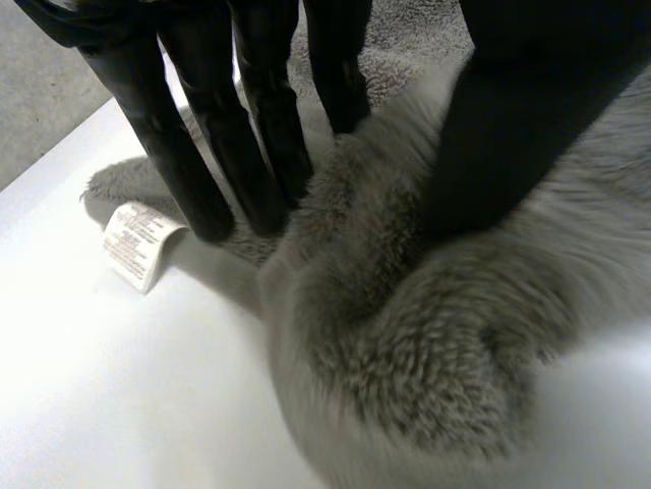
What is the distance between the camera and the point at (46, 132)?
a) 1072 mm b) 497 mm c) 230 mm
b
I'm trying to figure out if the point at (200, 420) or the point at (62, 232) is closer to the camera. Which?
a) the point at (62, 232) b) the point at (200, 420)
b
Estimate depth: the point at (22, 215).
a) 749 mm b) 1306 mm c) 246 mm d) 429 mm
d
What depth does the camera see the point at (15, 98) at?
a) 214 mm b) 467 mm
b
